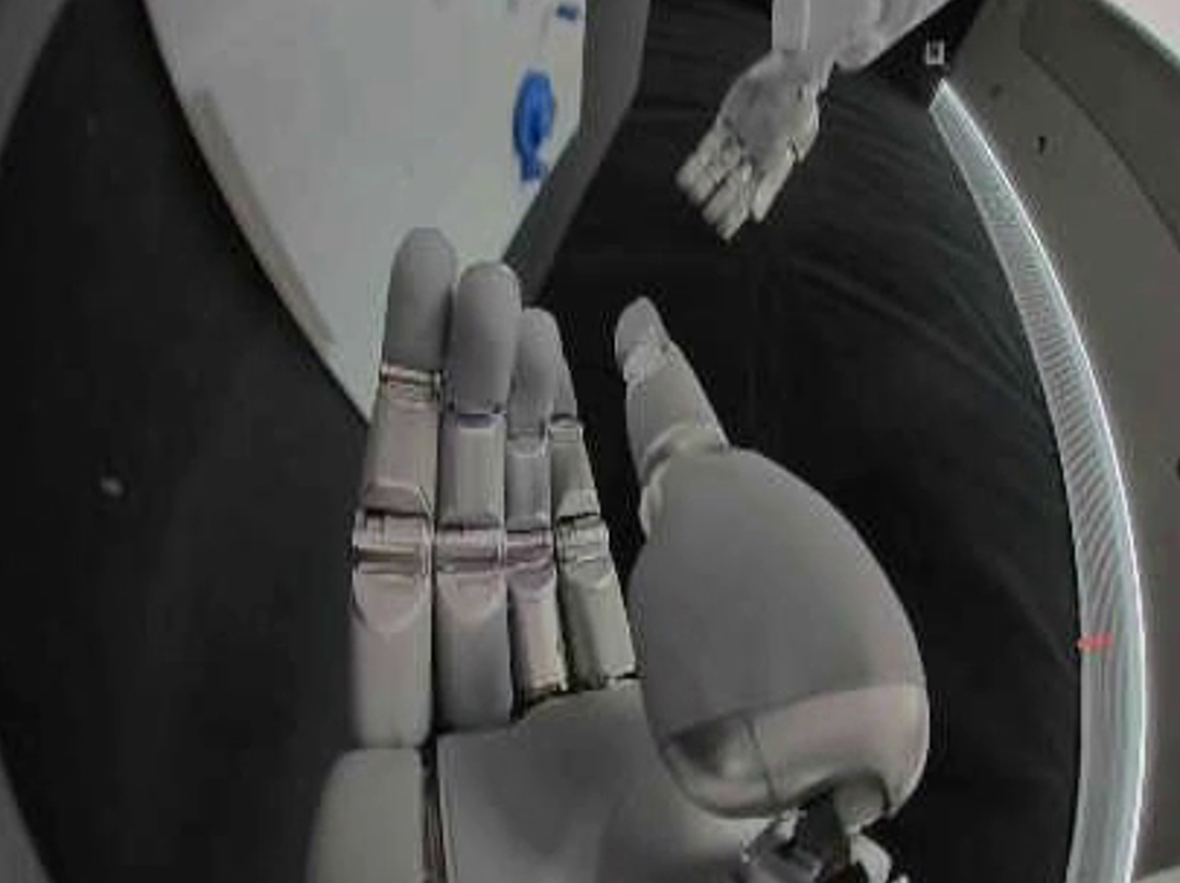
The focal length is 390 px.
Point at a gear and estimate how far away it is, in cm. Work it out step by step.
Pixel: (531, 126)
Endpoints: (534, 71), (534, 182)
Size in the image = 182 - 71 = 111 px
True size ≈ 7.5 cm
Depth = focal length · true size / size in the image = 390 · 7.5 / 111 = 26.4 cm
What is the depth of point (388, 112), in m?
0.13
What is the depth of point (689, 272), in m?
0.94
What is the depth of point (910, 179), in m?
1.35
